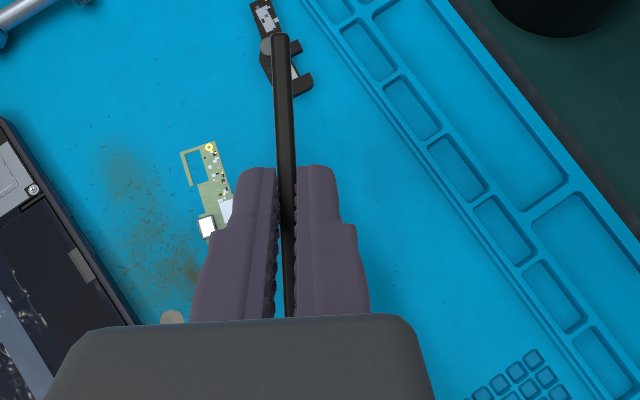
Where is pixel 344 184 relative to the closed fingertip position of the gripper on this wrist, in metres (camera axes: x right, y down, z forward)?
(0.020, -0.003, 0.050)

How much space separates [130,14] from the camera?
23.2 centimetres

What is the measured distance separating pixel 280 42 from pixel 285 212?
5.2cm

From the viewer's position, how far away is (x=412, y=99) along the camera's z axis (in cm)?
22.3

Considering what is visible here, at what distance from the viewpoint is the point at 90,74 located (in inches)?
8.97

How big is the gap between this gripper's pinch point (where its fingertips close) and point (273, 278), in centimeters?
4.8

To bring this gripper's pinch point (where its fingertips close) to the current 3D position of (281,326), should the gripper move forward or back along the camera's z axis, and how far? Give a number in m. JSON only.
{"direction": "back", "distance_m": 0.119}

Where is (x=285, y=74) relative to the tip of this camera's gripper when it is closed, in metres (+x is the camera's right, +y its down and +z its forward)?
(-0.001, -0.035, -0.001)

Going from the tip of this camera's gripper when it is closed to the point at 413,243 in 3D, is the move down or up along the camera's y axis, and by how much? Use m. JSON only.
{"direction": "down", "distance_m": 0.020}

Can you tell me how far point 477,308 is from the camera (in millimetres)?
209

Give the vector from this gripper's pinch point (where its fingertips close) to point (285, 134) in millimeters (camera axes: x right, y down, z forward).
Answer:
(-1, -17, -1)

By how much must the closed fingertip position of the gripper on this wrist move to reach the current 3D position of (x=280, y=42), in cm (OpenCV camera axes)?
(-0.2, -4.5, -0.1)

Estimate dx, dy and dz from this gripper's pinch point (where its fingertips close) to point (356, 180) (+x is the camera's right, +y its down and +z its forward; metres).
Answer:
(0.024, -0.005, 0.050)

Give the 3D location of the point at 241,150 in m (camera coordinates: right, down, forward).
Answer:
(-0.032, -0.020, 0.221)

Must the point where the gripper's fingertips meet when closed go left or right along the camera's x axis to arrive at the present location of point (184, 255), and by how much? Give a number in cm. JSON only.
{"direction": "left", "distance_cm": 4.3}

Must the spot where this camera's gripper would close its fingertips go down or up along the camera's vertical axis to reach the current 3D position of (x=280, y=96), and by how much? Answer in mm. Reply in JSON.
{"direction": "up", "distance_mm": 29}

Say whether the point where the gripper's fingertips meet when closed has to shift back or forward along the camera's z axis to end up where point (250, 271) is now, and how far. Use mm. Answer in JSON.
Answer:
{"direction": "back", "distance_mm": 54}

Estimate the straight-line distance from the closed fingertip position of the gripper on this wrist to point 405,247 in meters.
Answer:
0.066
